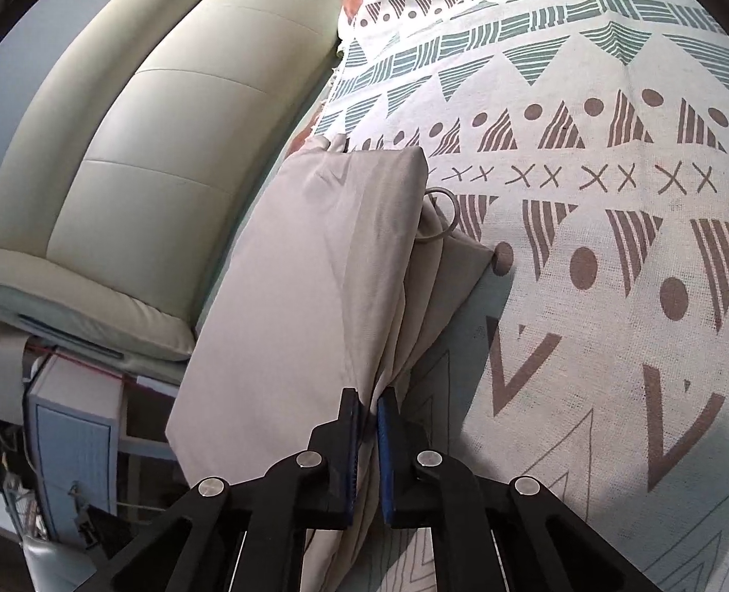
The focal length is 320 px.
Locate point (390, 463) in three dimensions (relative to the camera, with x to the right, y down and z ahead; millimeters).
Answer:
(7, 46, 79)

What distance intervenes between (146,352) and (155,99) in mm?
479

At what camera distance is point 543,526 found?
0.049 m

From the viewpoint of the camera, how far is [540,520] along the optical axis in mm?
51

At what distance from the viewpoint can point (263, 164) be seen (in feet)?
2.037

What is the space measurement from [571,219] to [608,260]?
30 millimetres

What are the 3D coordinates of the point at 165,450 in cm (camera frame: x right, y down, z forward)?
(-35.6, 26.7, 43.2)

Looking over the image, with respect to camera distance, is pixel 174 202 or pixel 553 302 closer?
pixel 553 302

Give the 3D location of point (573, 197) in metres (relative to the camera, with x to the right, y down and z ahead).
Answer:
(0.104, -0.051, 0.128)

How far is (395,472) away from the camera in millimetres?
76

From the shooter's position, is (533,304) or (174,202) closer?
(533,304)

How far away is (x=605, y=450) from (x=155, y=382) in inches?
25.19

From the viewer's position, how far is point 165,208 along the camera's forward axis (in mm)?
487

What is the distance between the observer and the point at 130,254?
46.2 centimetres

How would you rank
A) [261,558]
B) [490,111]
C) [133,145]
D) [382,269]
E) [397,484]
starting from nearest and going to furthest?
[261,558] → [397,484] → [382,269] → [490,111] → [133,145]

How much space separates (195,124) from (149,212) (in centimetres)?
18.6

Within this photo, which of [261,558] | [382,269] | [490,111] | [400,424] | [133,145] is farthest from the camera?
[133,145]

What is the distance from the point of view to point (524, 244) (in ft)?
0.469

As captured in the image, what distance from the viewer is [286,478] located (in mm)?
70

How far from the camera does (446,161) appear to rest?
212 millimetres

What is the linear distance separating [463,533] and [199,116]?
2.192 ft

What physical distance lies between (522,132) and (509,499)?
7.91 inches

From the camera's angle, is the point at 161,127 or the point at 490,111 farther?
the point at 161,127
